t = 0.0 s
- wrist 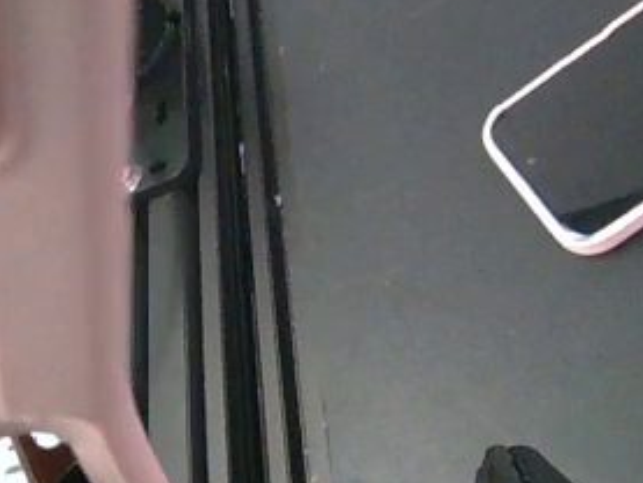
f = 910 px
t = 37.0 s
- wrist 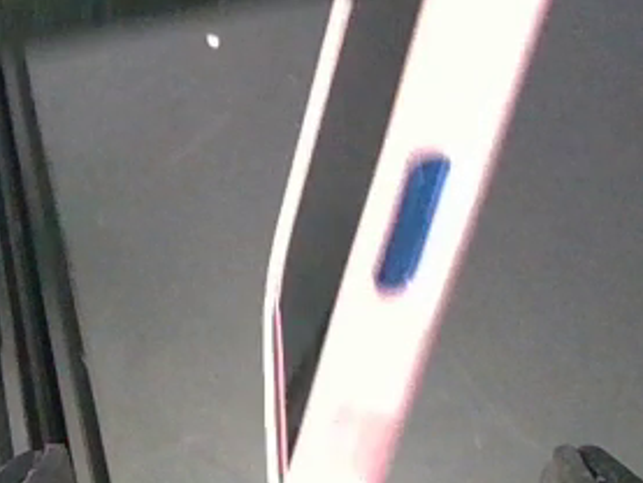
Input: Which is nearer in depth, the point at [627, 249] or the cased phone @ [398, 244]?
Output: the cased phone @ [398, 244]
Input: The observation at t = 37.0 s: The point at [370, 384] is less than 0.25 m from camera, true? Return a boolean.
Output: true
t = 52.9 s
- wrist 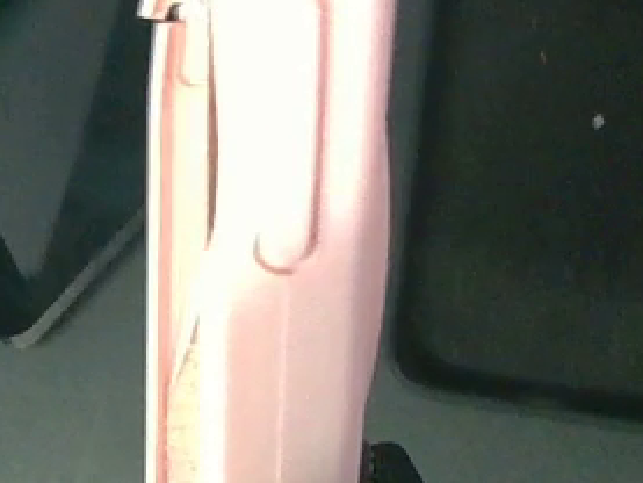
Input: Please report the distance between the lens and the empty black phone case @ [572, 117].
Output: ~0.233 m
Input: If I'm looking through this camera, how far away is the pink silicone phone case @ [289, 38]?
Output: ~0.054 m
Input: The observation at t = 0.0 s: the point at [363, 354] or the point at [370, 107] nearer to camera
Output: the point at [363, 354]
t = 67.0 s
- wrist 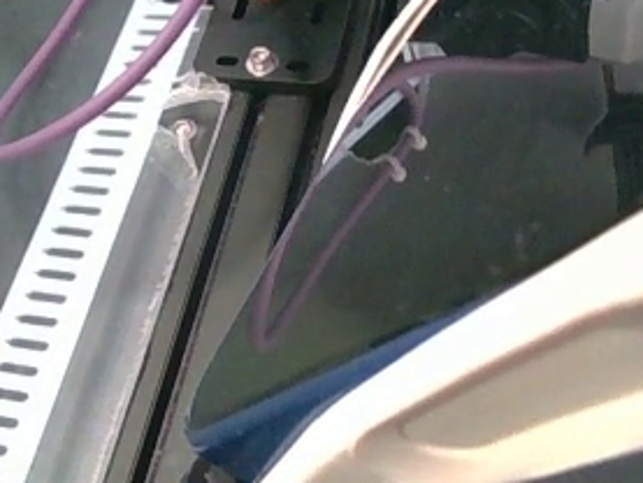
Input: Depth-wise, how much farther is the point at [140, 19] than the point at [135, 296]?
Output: ~0.086 m
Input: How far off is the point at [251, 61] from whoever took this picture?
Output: ~0.427 m
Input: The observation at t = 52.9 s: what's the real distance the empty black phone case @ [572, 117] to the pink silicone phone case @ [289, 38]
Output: ~0.192 m
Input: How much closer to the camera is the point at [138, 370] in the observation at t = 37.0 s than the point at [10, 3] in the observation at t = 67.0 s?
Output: 0.090 m
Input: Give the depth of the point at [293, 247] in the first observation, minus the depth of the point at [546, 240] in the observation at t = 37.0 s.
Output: 0.071 m
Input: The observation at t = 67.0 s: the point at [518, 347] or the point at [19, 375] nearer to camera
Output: the point at [518, 347]
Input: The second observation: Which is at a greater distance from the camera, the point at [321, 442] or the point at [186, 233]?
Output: the point at [186, 233]
